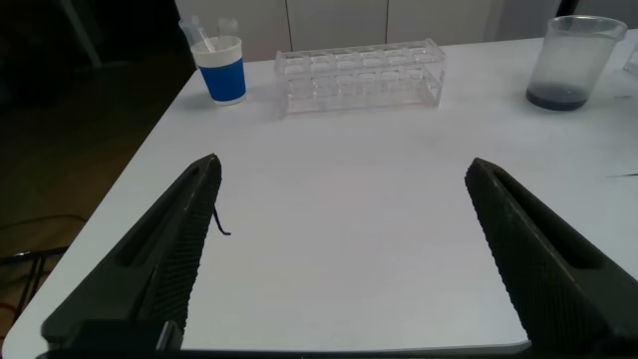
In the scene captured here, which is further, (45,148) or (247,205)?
(45,148)

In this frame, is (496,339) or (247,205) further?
(247,205)

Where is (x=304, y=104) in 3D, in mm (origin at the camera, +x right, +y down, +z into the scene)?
(-13, -113, 494)

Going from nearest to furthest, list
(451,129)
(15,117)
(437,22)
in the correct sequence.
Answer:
1. (451,129)
2. (437,22)
3. (15,117)

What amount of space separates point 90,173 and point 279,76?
1.81m

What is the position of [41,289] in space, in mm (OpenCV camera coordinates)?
(-249, 102, 293)

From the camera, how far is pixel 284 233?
31.9 centimetres

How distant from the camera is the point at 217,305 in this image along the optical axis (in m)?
0.27

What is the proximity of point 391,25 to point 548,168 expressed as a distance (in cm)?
113.7

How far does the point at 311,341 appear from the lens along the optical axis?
9.44 inches

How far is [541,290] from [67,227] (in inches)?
72.96

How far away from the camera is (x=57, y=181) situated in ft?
5.79

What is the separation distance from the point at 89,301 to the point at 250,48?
1386 millimetres

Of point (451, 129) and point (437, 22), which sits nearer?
point (451, 129)

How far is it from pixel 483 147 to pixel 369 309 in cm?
26.0

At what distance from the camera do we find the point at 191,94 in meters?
0.58

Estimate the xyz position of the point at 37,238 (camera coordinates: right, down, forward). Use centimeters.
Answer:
(-124.6, 27.3, 144.1)

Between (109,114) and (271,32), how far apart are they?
1.70 m

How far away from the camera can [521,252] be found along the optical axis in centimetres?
8.5

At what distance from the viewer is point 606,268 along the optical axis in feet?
0.23

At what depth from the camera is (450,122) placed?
1.458ft

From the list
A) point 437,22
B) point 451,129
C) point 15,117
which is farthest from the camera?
point 15,117

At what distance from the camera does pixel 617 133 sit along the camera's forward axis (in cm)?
39.4
